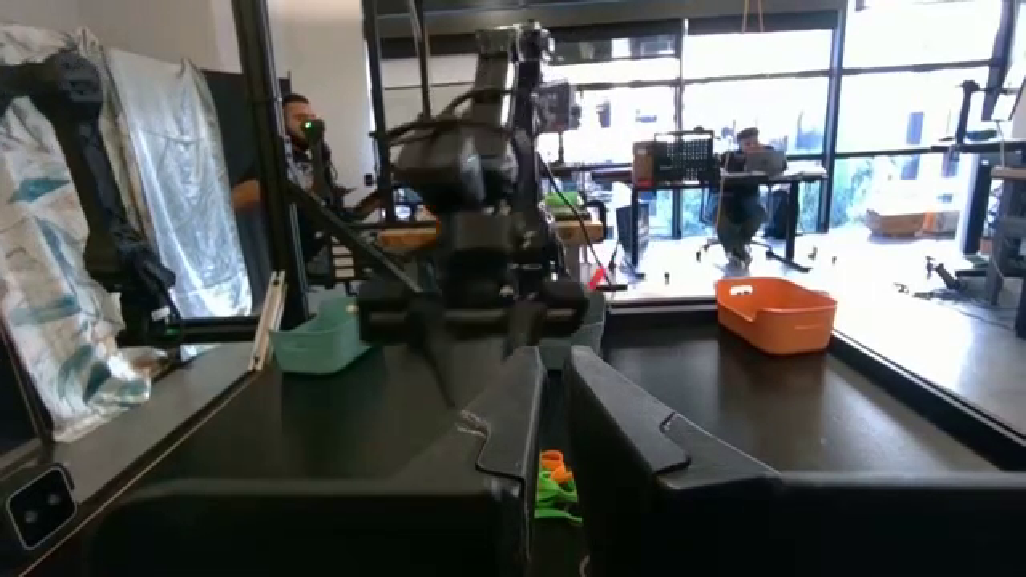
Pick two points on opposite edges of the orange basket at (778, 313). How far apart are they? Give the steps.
Actual size ≈ 13.4 cm
Edges: (719, 316), (834, 316)
Size in the image = 834 - 719 = 115 px
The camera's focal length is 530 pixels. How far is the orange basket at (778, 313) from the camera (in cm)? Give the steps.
Distance = focal length · actual size / size in the image = 530 · 13.4 / 115 = 61.8 cm
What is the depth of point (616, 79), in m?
3.722
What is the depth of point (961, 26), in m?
3.524
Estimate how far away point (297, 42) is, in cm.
298.9
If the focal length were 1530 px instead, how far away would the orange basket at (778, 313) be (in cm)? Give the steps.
Distance = focal length · actual size / size in the image = 1530 · 13.4 / 115 = 178.3 cm
